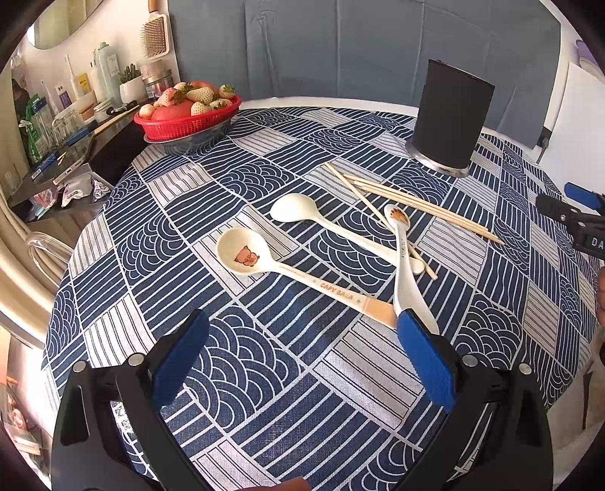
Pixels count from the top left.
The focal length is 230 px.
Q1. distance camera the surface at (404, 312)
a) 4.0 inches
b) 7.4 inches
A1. a

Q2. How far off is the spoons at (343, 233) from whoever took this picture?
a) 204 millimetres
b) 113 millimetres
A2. a

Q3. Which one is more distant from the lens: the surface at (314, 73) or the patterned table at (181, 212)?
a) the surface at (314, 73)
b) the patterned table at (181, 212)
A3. a

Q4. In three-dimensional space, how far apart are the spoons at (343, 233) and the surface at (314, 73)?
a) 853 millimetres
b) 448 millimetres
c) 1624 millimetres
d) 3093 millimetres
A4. b

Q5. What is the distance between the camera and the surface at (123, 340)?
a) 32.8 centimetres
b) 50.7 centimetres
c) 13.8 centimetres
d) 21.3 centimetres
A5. c

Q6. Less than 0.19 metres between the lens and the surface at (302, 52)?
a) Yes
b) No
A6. b

